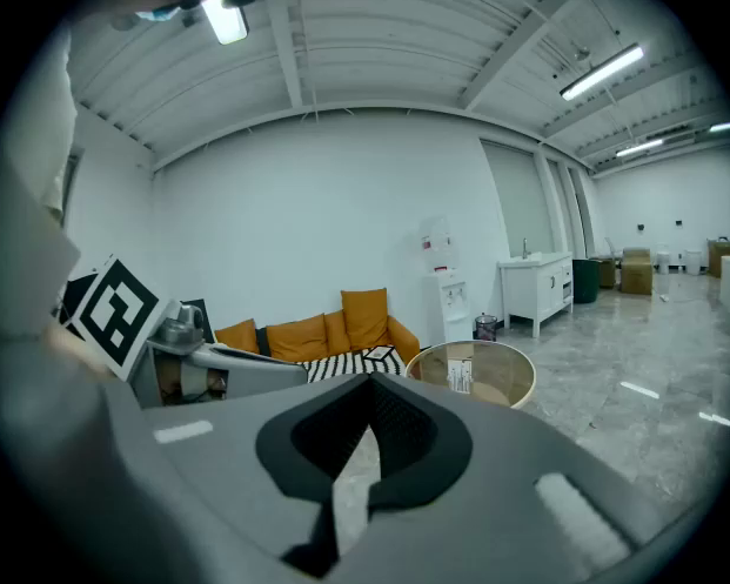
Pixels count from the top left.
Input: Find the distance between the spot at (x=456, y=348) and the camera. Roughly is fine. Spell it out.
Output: Ninety-seven centimetres.
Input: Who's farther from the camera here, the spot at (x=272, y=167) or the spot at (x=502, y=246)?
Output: The spot at (x=502, y=246).
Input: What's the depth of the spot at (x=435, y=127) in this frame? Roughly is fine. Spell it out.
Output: One hundred forty-seven centimetres.
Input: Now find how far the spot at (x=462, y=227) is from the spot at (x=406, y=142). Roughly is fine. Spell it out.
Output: One hundred six centimetres.
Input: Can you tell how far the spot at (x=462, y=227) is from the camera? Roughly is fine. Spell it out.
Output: One hundred fifty-nine centimetres.
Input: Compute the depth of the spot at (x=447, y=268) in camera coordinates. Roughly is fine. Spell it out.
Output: One hundred thirty-seven centimetres.
